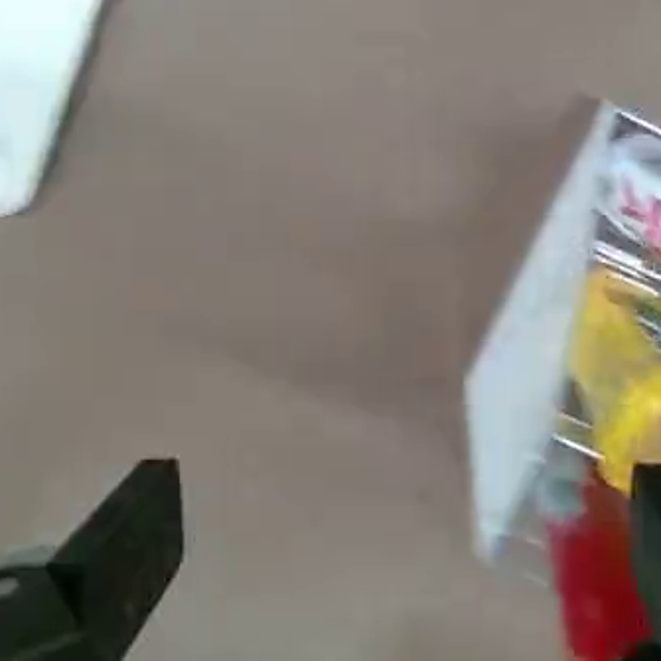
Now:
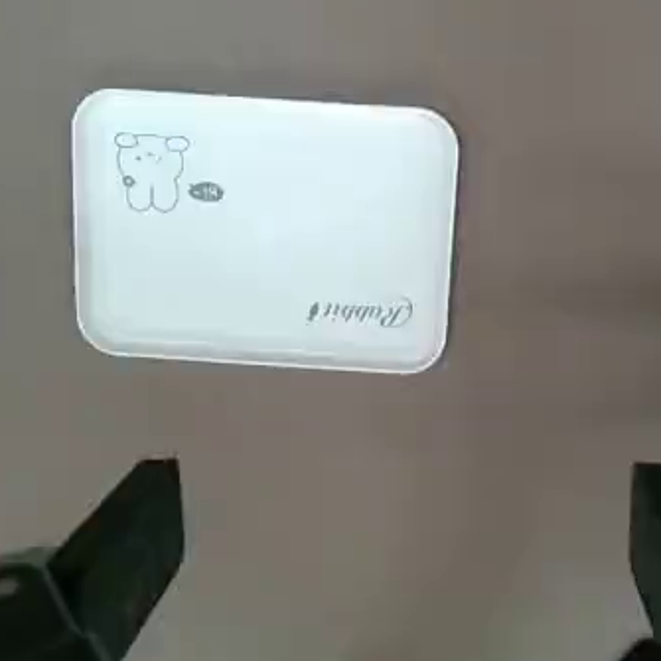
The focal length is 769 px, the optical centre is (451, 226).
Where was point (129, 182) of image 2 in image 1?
out of view
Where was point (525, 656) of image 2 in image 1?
hidden
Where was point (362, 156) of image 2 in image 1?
out of view
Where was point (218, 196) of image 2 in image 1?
out of view
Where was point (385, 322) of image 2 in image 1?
out of view
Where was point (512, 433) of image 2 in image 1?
[84, 322]
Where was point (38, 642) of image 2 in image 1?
on the gripper
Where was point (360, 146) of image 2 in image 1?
out of view
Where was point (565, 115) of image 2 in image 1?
out of view
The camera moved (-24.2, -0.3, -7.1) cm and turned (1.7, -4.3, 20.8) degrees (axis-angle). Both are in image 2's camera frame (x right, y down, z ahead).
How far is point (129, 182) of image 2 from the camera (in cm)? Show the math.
Same point in image 1: out of view, so can't triangulate
Depth by eye ≈ 62.2 cm
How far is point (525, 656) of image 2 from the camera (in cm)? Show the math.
Same point in image 1: hidden, so can't triangulate
Depth by eye ≈ 70.5 cm
